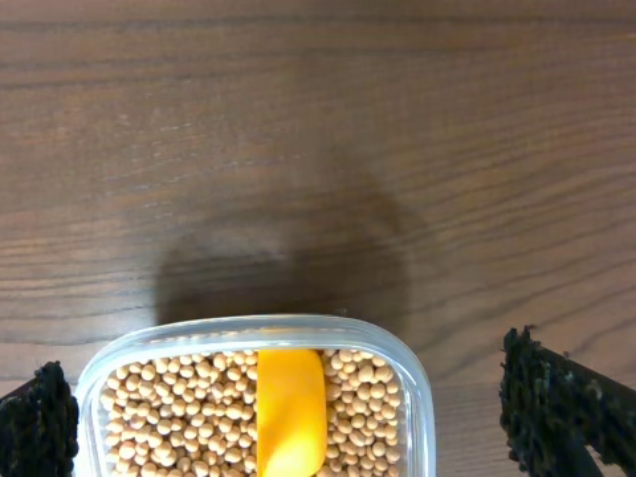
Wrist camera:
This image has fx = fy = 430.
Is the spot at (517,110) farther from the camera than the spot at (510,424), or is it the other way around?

The spot at (517,110).

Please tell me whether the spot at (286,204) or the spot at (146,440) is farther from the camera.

The spot at (286,204).

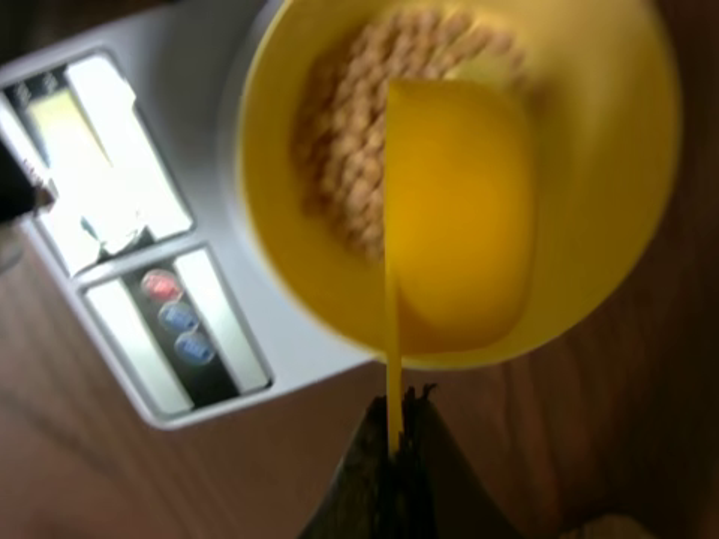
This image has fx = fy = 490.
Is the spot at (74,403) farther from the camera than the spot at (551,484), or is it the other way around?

The spot at (551,484).

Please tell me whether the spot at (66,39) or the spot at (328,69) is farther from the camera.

The spot at (66,39).

